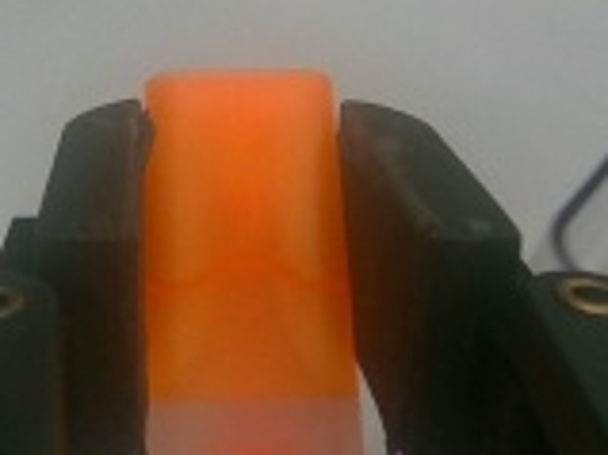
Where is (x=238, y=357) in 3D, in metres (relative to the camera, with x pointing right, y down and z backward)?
(-0.006, 0.013, -0.081)

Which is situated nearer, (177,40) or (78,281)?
(78,281)

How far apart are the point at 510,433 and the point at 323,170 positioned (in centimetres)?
3.2

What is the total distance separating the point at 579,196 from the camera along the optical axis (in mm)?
244

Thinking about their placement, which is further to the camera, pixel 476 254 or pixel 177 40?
pixel 177 40

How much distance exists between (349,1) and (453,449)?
22.1cm

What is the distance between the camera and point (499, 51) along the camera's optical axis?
0.908 ft

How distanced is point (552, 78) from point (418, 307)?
21.5 cm

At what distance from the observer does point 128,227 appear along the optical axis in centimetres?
7.3

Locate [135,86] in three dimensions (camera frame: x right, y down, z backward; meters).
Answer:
(-0.053, -0.044, -0.253)

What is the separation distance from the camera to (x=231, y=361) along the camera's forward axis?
81 millimetres

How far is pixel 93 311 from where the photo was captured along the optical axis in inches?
2.87

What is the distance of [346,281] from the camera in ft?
0.287

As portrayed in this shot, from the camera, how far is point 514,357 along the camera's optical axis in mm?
75

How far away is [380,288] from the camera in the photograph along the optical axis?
81 mm

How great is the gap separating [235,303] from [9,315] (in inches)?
0.95
